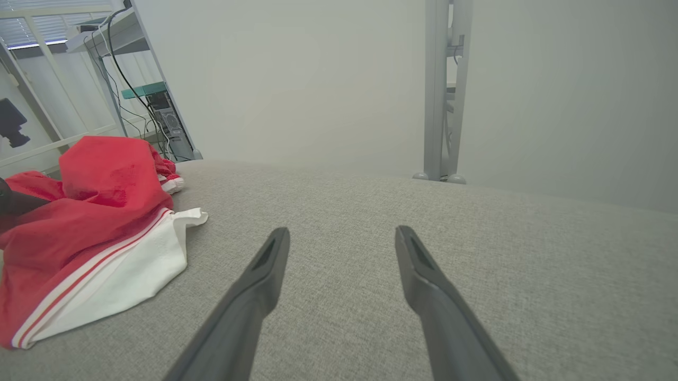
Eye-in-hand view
farther-by the point at (532, 171) vs the point at (262, 200) = 7 in.
grey metal post (x, y) = (442, 90)
the point at (568, 210) camera depth = 9 in.
